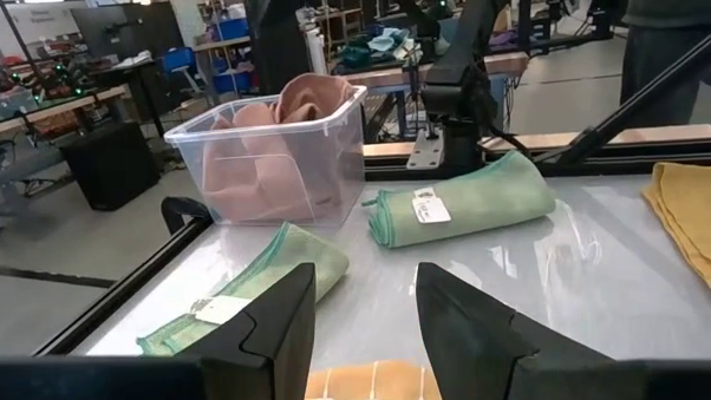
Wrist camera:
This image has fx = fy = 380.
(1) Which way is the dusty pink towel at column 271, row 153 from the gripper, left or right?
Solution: It's left for the dusty pink towel at column 271, row 153.
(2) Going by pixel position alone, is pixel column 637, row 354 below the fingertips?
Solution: Yes.
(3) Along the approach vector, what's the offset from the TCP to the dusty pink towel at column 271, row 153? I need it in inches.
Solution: That'd be 15.1 inches.
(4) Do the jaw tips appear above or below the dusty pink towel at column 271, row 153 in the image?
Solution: The jaw tips appear below the dusty pink towel at column 271, row 153 in the image.
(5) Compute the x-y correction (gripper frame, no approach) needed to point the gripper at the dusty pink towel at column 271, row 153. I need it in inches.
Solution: The gripper should go 3.7 inches left and 1.4 inches down.
